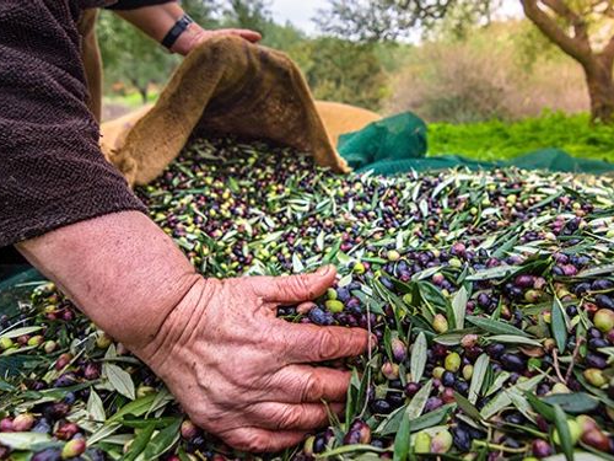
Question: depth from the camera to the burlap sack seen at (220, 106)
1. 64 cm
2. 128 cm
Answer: 2.

